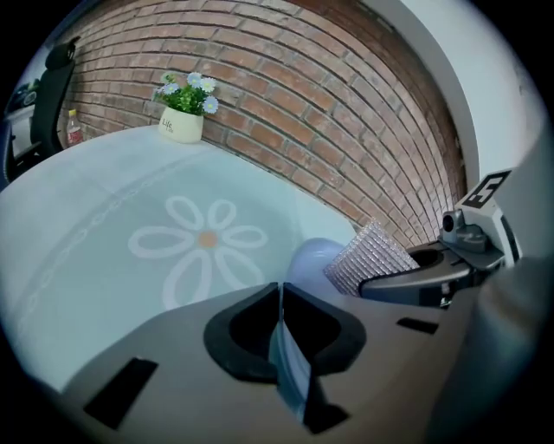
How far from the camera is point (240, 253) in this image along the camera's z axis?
146 millimetres

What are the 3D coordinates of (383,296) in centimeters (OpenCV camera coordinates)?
(9.6, 6.8, 8.9)

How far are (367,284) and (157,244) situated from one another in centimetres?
20.7

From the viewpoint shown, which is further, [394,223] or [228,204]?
[394,223]

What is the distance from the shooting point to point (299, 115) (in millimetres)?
312

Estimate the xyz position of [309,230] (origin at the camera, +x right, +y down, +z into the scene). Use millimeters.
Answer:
(68, 21, 270)

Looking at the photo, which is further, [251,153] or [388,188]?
[388,188]

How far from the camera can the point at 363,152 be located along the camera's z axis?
36.2cm

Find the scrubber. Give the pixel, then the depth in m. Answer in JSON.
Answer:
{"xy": [370, 255], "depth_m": 0.111}

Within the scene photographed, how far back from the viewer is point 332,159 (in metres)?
0.39

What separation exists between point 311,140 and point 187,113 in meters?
0.34

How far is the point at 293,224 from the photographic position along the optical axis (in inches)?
10.04

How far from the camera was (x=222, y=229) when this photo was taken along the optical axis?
158 millimetres

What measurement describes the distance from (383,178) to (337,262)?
1.591 feet

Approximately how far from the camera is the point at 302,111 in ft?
1.00

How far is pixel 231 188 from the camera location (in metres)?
0.23

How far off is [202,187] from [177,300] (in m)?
0.17

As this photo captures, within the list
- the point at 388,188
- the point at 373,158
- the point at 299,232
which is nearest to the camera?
the point at 299,232
